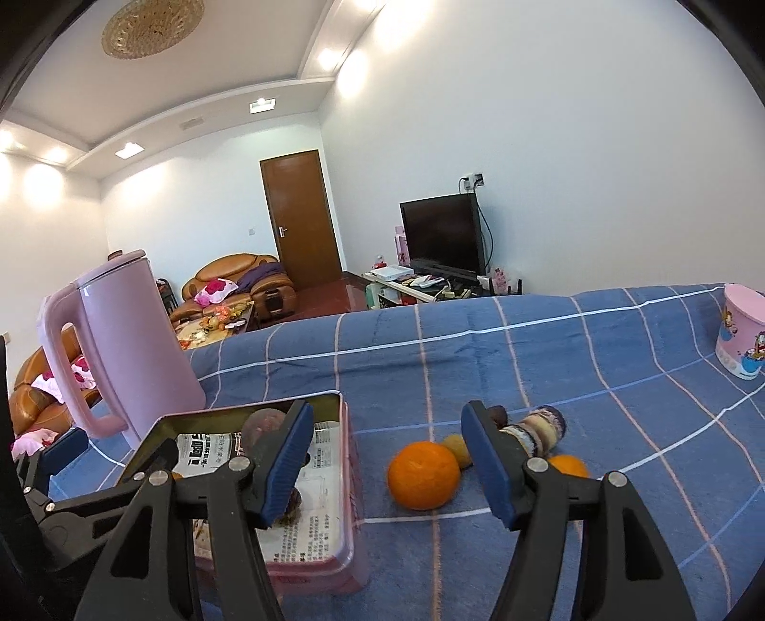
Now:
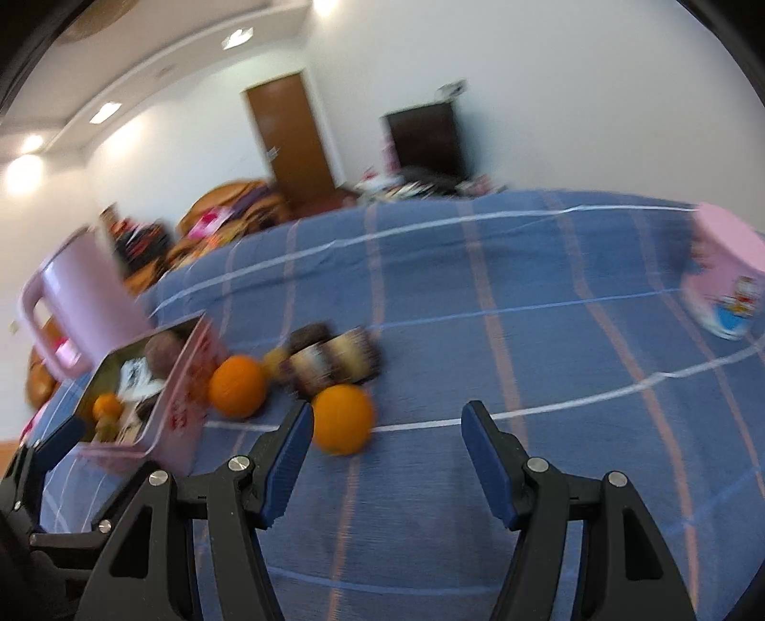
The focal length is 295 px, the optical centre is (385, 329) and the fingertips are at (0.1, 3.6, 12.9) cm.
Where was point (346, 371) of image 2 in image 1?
[546, 447]
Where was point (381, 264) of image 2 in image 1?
[521, 353]
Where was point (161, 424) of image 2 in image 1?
[349, 529]
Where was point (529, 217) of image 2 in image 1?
[622, 313]
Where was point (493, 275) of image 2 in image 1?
[607, 360]
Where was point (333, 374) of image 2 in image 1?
[535, 451]
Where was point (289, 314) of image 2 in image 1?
[429, 400]
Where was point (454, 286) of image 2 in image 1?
[582, 372]
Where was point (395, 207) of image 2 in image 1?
[514, 302]
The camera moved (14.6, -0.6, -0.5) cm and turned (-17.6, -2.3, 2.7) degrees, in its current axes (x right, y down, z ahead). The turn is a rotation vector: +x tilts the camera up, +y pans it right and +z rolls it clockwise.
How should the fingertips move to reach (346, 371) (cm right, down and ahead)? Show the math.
In image 1: (546, 447)
Lens distortion: too large to triangulate
Estimated depth ≈ 18.5 cm
Right of the camera = (x - centre x) · depth / focal length = (346 - 385) · 18.5 / 295 = -2.4 cm
Down from the camera = (y - centre y) · depth / focal length = (371 - 329) · 18.5 / 295 = 2.6 cm
Offset = (right, down, depth) - fingertips = (-2.4, 2.6, 18.5) - (0.1, 3.6, 12.9) = (-2.5, -1.0, 5.6) cm
Between the fingers? no
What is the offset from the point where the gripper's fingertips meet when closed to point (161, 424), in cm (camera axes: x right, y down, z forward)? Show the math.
In image 1: (349, 529)
Lens distortion: too large to triangulate
Estimated depth ≈ 15.2 cm
Right of the camera ≈ -15.5 cm
Down from the camera ≈ 6.6 cm
Offset = (right, down, depth) - fingertips = (-15.5, 6.6, 15.2) - (0.1, 3.6, 12.9) = (-15.6, 3.0, 2.3) cm
Between the fingers? no
